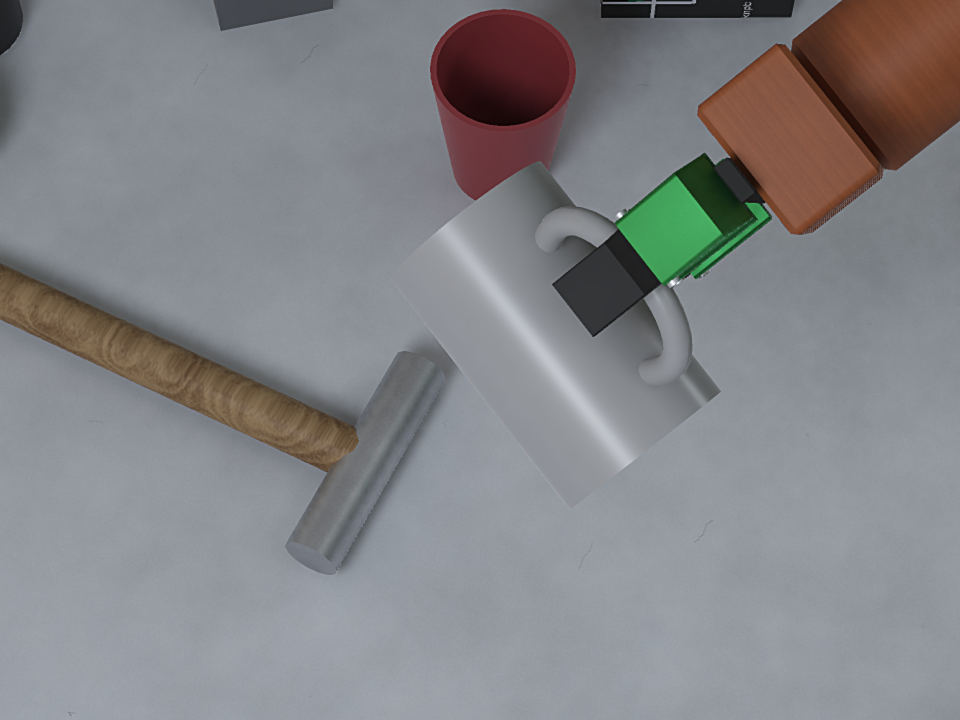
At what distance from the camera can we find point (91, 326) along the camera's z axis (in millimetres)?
1218

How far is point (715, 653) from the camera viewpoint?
1.17m

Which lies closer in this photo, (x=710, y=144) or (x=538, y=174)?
(x=538, y=174)

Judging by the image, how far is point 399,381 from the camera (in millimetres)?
1205

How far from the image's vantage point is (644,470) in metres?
1.21

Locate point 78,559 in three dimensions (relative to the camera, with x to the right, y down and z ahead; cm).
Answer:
(-18.6, 9.3, 119.1)

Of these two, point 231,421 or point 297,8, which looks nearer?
point 231,421

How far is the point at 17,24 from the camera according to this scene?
4.302 feet

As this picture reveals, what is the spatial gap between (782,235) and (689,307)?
63mm

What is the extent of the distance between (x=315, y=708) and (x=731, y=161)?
43.3cm

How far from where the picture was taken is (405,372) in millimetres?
1207

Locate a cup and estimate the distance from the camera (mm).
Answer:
[500, 90], 1274 mm

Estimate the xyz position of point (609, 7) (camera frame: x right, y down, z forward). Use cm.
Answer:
(6.7, -18.2, 132.2)

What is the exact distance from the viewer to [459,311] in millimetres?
881

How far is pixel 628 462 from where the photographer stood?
0.87m

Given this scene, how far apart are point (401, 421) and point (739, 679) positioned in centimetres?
19.6

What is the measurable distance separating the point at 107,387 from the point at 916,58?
518mm
